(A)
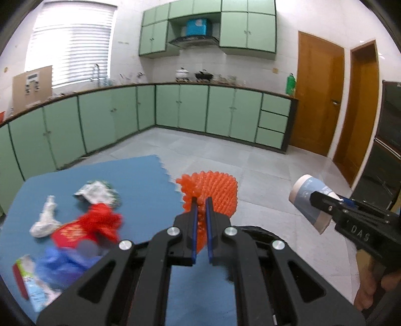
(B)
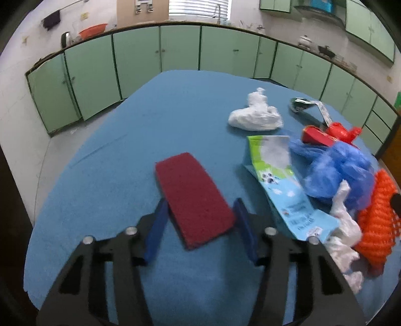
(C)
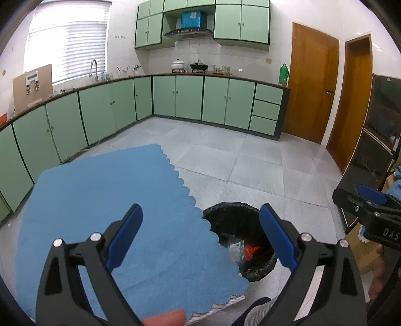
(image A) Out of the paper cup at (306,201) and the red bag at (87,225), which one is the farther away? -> The red bag.
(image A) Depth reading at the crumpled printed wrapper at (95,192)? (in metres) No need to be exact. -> 0.3 m.
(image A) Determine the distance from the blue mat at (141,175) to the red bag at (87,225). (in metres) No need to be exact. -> 0.2 m.
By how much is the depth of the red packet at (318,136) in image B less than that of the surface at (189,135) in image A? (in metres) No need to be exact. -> 2.1 m.
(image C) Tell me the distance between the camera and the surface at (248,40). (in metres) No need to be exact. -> 1.5 m.
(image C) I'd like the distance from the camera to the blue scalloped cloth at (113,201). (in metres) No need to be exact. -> 0.3 m.
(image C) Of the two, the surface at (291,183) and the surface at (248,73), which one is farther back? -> The surface at (248,73).
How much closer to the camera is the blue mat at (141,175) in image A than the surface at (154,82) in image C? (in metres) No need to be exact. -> 1.9 m.
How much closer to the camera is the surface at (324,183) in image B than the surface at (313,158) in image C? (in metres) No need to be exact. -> 1.6 m.
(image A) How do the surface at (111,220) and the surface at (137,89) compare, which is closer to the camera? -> The surface at (111,220).
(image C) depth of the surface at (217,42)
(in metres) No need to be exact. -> 2.0 m.
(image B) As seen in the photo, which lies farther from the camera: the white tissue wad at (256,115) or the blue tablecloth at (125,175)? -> The white tissue wad.
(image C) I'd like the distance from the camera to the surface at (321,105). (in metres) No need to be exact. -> 1.9 m.
